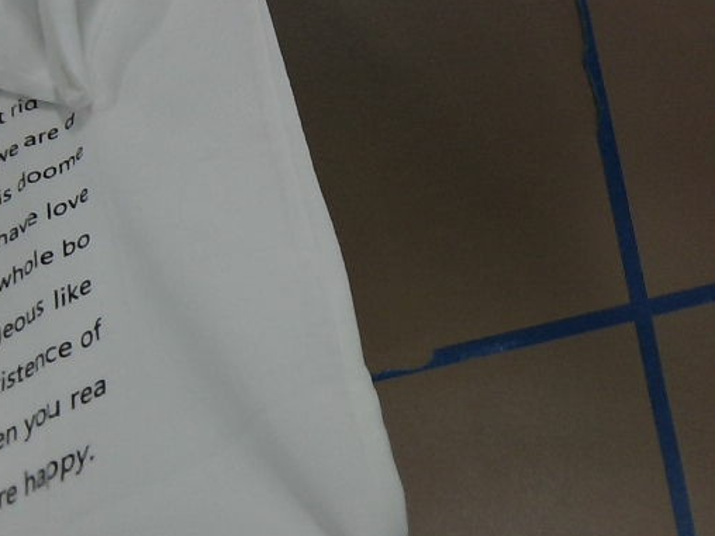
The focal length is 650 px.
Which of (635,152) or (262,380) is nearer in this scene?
(262,380)

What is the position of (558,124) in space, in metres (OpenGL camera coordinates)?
(0.110, 0.079, -0.363)

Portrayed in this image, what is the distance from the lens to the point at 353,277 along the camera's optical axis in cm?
35.2

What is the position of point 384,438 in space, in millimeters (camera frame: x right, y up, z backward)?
(8, -48, -186)

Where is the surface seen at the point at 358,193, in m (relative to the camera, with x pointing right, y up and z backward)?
(0.000, 0.040, -0.352)

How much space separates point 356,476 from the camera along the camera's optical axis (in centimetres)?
17.6

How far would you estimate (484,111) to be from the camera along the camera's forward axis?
14.09 inches

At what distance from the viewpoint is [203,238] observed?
0.787ft

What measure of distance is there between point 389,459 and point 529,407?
0.203 metres

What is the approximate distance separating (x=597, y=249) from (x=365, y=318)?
13.4cm

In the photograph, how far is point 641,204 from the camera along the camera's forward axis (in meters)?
0.368

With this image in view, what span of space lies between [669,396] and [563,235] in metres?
0.108

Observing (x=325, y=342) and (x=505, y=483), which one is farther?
(x=505, y=483)

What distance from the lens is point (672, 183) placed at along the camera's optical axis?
370 millimetres

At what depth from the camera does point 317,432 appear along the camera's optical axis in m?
0.189

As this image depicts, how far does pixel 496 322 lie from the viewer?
1.183ft

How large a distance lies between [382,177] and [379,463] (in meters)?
0.202

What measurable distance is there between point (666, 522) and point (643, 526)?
13 mm

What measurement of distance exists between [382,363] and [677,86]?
22.5 centimetres

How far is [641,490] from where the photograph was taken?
14.60 inches
